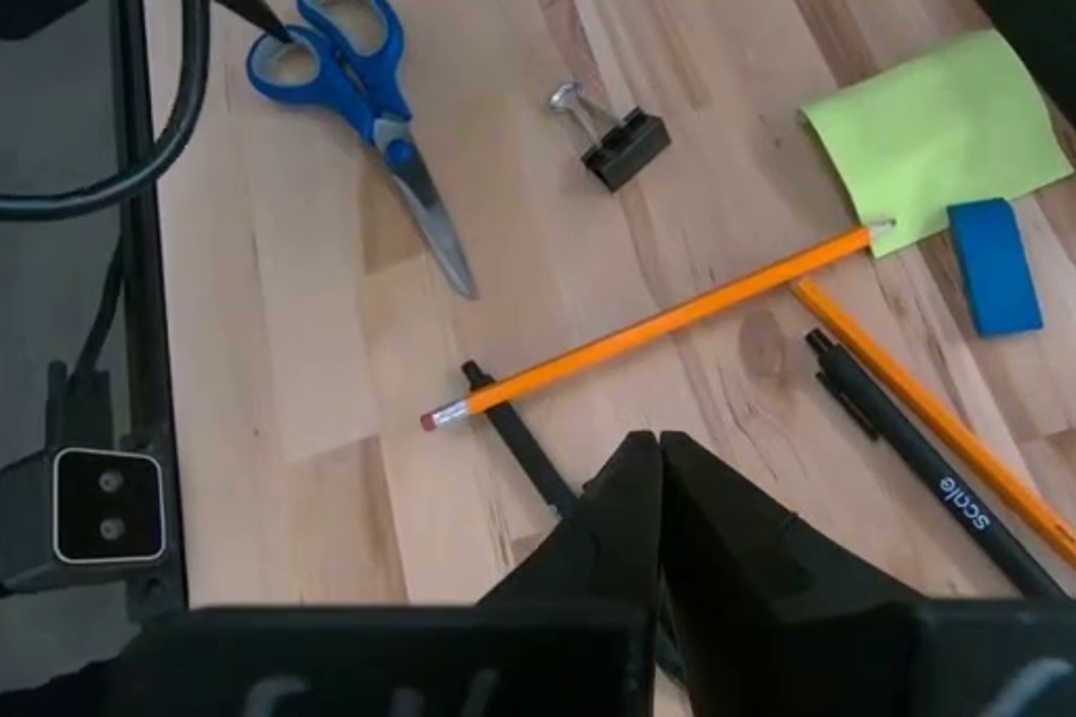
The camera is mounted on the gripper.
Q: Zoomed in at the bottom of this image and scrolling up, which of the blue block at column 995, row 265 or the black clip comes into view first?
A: The blue block
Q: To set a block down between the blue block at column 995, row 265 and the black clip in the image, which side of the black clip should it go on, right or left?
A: Right
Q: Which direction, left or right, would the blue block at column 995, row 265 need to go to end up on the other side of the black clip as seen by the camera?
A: Left
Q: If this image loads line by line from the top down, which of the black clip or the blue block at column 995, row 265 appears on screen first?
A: The black clip
